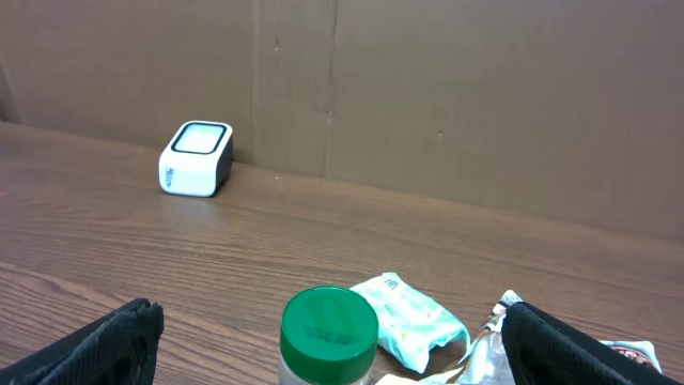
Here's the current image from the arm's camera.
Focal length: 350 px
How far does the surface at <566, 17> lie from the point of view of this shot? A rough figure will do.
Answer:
Around 0.47 m.
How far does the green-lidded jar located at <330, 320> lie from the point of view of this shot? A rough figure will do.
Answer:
Around 0.23 m.
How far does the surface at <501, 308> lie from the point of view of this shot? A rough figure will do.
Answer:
Around 0.33 m.
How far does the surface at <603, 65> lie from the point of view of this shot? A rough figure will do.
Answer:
Around 0.48 m.
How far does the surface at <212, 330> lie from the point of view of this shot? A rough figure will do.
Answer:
Around 0.31 m.
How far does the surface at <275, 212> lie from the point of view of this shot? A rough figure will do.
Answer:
Around 0.52 m.
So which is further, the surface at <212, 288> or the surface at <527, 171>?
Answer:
Probably the surface at <527, 171>.
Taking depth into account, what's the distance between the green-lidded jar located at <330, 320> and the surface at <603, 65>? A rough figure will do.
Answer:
approx 0.52 m
